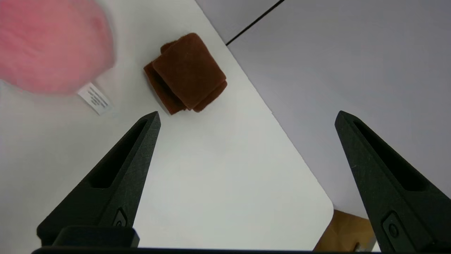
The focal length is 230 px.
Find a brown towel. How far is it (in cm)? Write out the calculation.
Pixel: (187, 77)
Edges: (164, 44), (205, 106)
Size in pixels = √((205 − 164)² + (106 − 44)²) = 74 px
Physical size ≈ 9.4 cm
Depth = focal length × physical size ÷ size in pixels = 230 × 9.4 ÷ 74 = 29.2 cm
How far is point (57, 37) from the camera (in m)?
0.203
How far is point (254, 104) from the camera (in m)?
0.404
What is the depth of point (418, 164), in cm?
26.5
